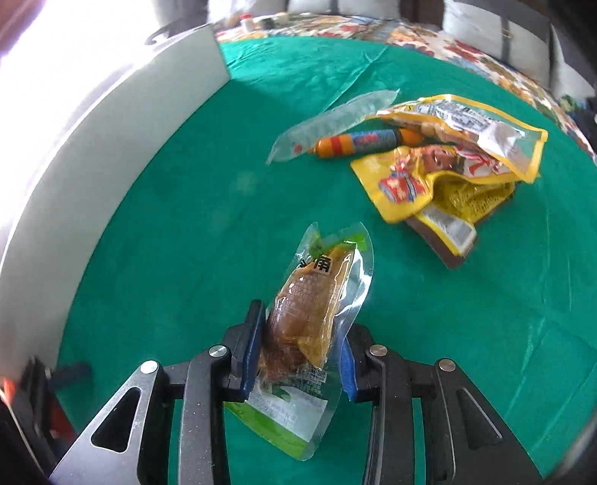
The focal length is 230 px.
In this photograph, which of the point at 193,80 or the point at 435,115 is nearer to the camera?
the point at 435,115

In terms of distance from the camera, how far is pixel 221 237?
0.531 feet

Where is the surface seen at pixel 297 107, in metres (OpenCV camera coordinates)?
(0.000, -0.142, 0.217)

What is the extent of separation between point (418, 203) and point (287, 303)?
3.69 inches

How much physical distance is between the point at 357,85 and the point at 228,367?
0.294 m

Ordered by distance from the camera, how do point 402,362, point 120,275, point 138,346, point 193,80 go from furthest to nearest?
point 193,80, point 120,275, point 138,346, point 402,362

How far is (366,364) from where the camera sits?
7.3 cm

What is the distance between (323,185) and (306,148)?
40 mm

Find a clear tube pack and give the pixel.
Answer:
[332, 125]

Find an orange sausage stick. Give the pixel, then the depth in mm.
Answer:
(366, 144), 164 mm

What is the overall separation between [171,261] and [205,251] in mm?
32

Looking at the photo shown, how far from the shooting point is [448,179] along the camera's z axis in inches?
4.99

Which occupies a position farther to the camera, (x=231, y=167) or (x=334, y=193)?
(x=231, y=167)

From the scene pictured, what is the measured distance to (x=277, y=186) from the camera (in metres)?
0.173

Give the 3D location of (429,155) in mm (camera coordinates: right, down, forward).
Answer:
(86, -57, 127)

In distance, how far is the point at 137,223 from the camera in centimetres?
18.4

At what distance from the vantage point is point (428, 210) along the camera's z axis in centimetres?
12.5

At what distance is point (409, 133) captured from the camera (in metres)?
0.161

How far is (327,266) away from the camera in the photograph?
0.333 feet
